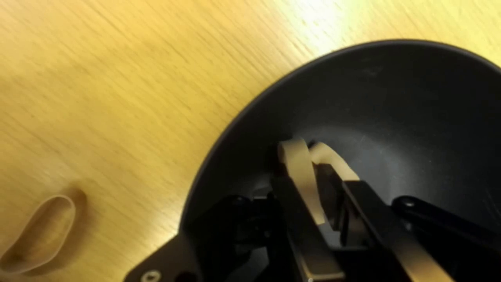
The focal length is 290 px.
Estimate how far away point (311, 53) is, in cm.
16.5
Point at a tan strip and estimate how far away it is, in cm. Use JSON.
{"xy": [35, 247], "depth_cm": 16.8}
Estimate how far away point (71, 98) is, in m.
0.153
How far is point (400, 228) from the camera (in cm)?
9.6
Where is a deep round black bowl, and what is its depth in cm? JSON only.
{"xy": [395, 99], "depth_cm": 14.7}
